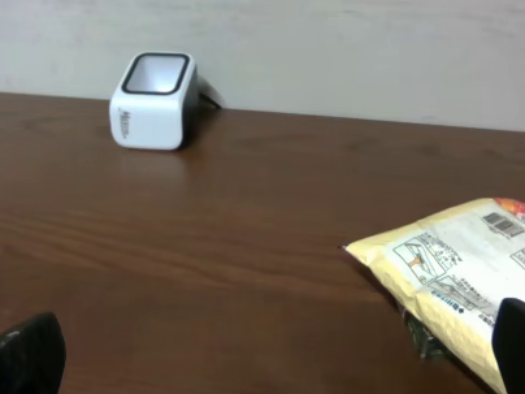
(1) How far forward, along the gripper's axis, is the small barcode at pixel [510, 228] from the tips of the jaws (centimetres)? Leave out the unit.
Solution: 18.9
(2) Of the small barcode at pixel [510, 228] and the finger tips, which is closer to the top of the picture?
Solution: the small barcode at pixel [510, 228]
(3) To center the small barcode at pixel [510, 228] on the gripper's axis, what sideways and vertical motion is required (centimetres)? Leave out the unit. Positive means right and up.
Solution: (16.8, -7.5)
